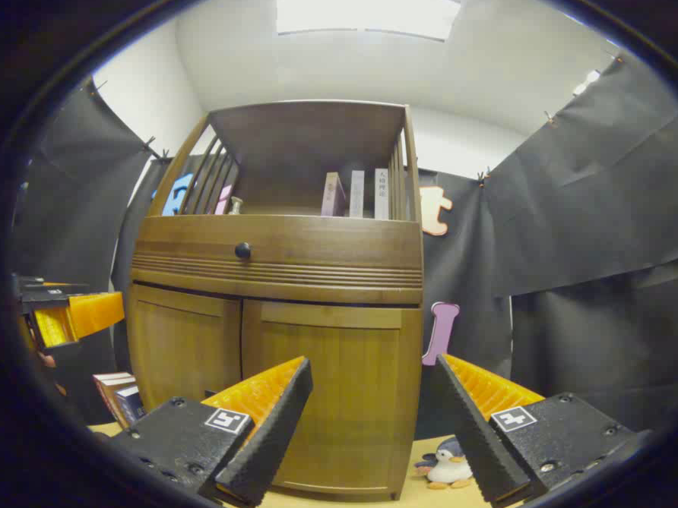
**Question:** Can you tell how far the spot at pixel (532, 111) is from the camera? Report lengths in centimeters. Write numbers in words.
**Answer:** one hundred twenty-one centimetres

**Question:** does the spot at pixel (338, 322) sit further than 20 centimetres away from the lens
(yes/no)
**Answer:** yes

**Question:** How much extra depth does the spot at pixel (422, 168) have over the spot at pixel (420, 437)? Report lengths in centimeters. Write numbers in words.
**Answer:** forty-four centimetres

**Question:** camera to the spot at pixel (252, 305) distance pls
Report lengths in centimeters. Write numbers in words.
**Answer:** thirty-four centimetres

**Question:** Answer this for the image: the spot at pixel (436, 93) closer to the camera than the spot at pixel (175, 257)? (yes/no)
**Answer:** no

